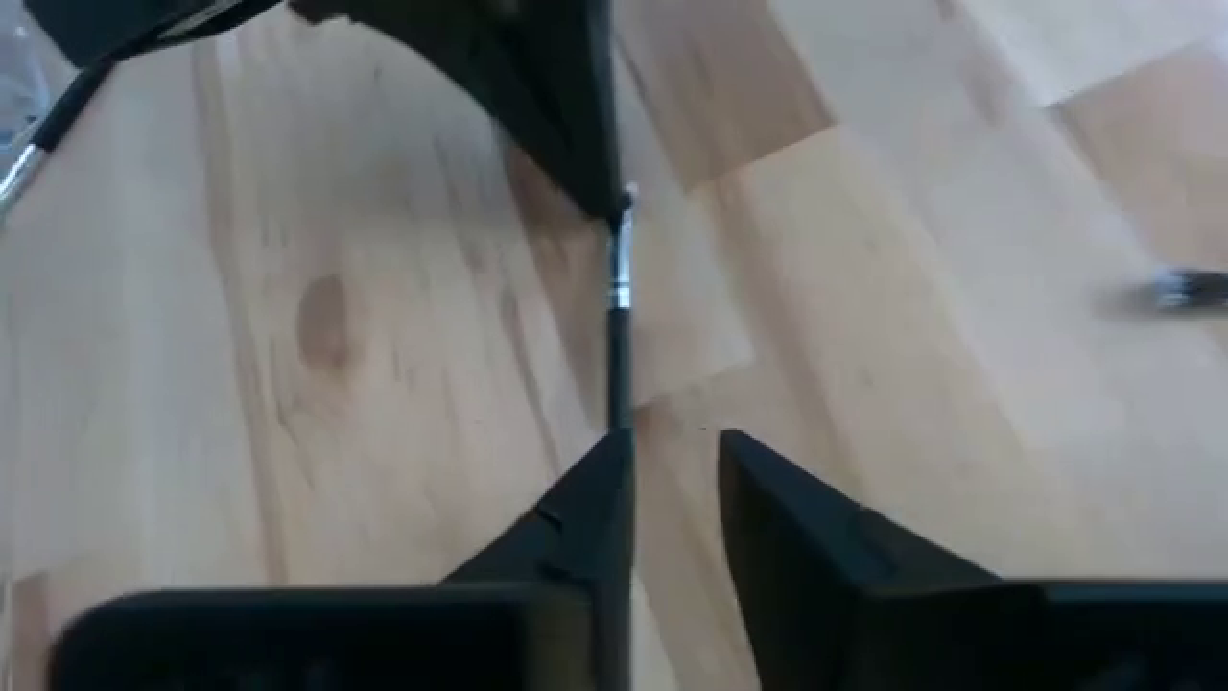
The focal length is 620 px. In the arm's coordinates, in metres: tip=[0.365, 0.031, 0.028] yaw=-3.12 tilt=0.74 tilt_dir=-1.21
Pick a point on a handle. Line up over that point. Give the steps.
Handle: at (618, 329)
Going straight down, the gripper lands at: (716, 475)
Gap right in the picture ≈ -0.023 m
Gap up in the picture ≈ 0.037 m
Picture right, in the arm's axes = (cos(yaw), sin(yaw)) = (cos(-3.12), sin(-3.12)) = (-1.000, -0.022)
Picture up, in the arm's axes = (-sin(yaw), cos(yaw)) = (0.022, -1.000)
Move = gap right · picture right + gap up · picture up = -0.023 · (-1.000, -0.022) + 0.037 · (0.022, -1.000) = (0.024, -0.036) m
New position = tip + move = (0.365, 0.031) + (0.024, -0.036) = (0.389, -0.005) m
Distance to move = √(0.024² + (-0.036)²) = 0.043 m
Lined up before the move (within 0.02 m)? 0.043 ≥ 0.02, so no
